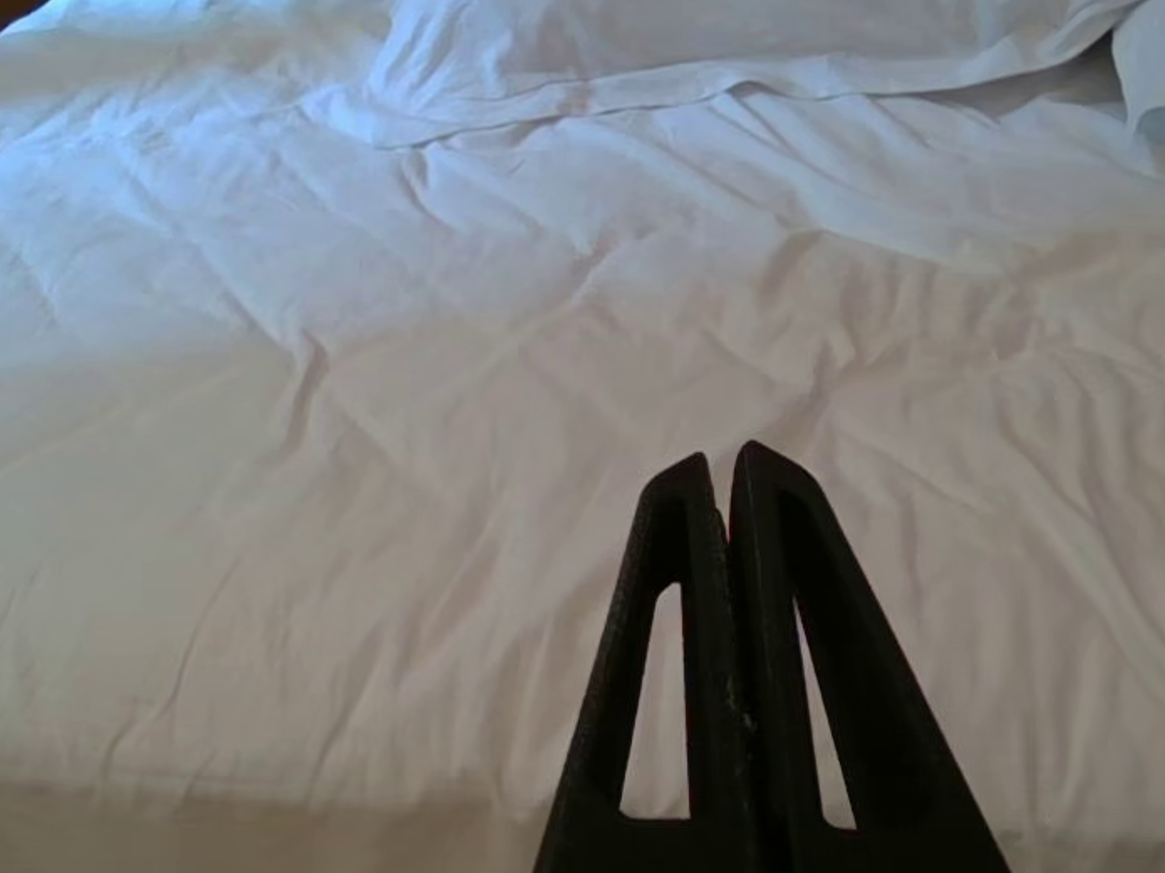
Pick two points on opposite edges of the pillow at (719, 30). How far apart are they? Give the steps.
Physical span ≈ 62.1 cm
Endpoints: (391, 30), (1105, 30)
Span in the image = 1105 - 391 = 714 px
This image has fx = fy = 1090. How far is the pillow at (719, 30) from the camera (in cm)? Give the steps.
Depth = focal length * physical span / span in the image = 1090 * 62.1 / 714 = 94.8 cm
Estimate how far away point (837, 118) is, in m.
0.925
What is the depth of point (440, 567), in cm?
55.5
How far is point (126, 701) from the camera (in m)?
0.518
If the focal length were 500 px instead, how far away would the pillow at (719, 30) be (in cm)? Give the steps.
Depth = focal length * physical span / span in the image = 500 * 62.1 / 714 = 43.5 cm
